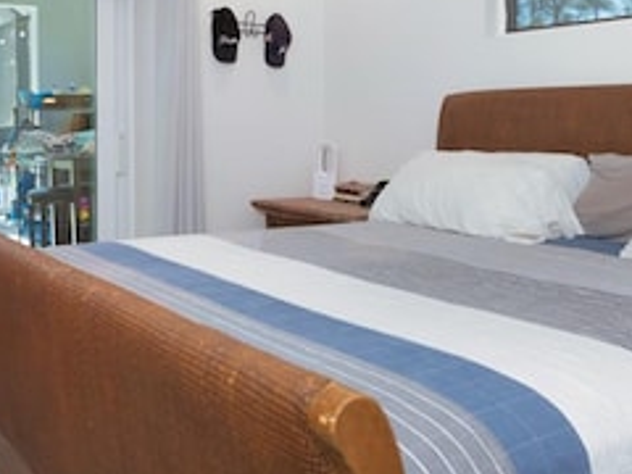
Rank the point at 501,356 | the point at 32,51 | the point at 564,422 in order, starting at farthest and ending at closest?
the point at 32,51, the point at 501,356, the point at 564,422

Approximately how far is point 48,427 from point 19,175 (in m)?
2.41

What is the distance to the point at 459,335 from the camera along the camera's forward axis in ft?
4.82

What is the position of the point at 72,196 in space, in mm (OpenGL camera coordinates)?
(-1298, 225, -3960)

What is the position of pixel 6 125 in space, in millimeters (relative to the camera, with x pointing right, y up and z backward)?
(-1541, 559, -3640)

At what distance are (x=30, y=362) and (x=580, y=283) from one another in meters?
1.32

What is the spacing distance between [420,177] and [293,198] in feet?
4.46

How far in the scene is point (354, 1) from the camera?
4143 mm

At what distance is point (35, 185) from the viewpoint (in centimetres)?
386

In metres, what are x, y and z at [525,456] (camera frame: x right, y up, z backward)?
(0.27, -0.28, -1.06)

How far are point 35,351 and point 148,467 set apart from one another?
559mm

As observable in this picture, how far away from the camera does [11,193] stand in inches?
148

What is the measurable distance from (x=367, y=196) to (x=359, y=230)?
3.27 feet

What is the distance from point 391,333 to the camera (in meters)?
1.49

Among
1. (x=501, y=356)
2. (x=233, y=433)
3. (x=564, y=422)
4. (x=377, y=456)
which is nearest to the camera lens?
(x=377, y=456)

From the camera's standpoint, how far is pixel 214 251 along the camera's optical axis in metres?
2.33

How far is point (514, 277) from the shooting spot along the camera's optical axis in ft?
6.63

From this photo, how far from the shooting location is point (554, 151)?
120 inches

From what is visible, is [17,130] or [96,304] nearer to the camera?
[96,304]

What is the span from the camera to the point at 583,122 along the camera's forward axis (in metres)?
2.96

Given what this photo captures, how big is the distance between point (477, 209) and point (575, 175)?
1.21ft

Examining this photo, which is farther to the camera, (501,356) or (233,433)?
(501,356)

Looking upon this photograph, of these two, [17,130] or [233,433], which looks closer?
[233,433]
